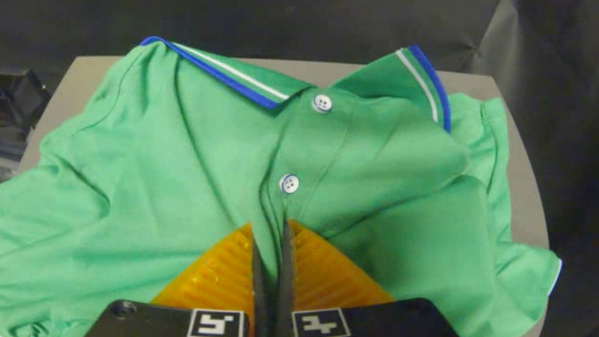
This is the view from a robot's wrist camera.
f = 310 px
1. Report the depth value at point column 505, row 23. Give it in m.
approximately 0.388 m
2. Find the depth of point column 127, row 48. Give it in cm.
approximately 55.6 cm
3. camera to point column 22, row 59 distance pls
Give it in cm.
approximately 49.5 cm
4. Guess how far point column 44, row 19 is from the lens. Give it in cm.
approximately 39.7 cm
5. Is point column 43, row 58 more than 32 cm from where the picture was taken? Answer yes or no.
yes
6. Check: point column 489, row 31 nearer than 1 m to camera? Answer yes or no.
yes
